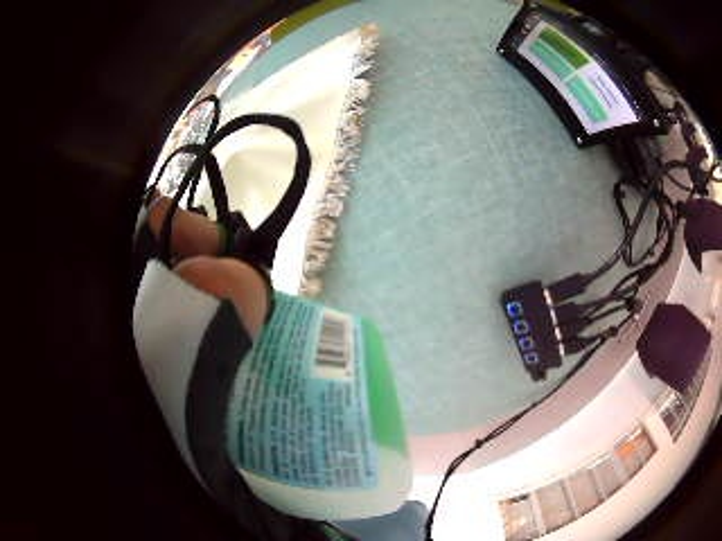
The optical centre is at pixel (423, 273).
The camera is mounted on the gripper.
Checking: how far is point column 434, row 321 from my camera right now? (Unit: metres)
Looking through the camera, point column 434, row 321 is about 0.170 m away.
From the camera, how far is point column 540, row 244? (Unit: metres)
The distance from the camera to point column 540, row 244 is 0.124 m.
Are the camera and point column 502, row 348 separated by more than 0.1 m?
yes
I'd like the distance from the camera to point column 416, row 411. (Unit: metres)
Looking through the camera, point column 416, row 411 is about 0.243 m away.
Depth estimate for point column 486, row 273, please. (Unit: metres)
The distance between the lens and point column 486, row 273 is 0.143 m.
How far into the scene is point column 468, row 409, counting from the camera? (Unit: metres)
The range from the camera to point column 468, row 409 is 0.233 m.
